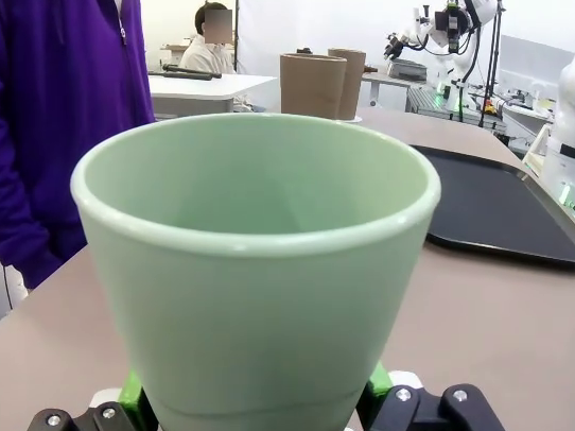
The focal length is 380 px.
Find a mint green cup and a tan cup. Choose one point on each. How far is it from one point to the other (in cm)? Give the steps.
Mint green cup: pixel (260, 310), depth ≈ 6.0 cm
Tan cup: pixel (312, 79), depth ≈ 44.4 cm
Difference across the image ≈ 20.0 cm
Depth difference = 44.4 − 6.0 = 38.4 cm
Distance = √(difference across the image² + depth difference²) = √(20.0² + 38.4²) = 43.3 cm
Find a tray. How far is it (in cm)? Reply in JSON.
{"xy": [495, 211], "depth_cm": 45.0}
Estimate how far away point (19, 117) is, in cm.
47.1
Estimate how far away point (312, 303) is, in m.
0.06
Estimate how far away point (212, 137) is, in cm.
11.2
